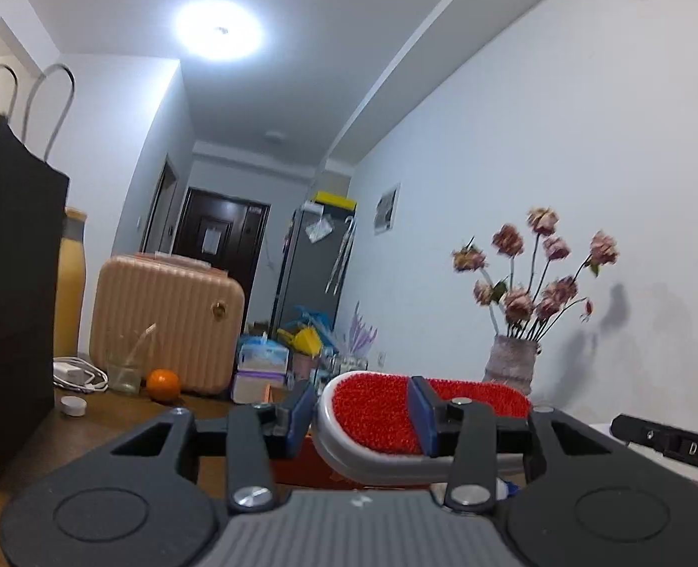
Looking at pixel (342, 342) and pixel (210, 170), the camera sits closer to pixel (342, 342).
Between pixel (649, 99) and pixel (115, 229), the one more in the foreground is pixel (649, 99).
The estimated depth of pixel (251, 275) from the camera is 4.9 meters.
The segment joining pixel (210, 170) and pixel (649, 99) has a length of 5.0 meters.
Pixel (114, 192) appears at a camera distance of 2.4 meters.
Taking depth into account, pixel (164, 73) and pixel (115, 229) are 1.4 meters apart.
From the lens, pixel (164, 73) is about 2.6 meters away.
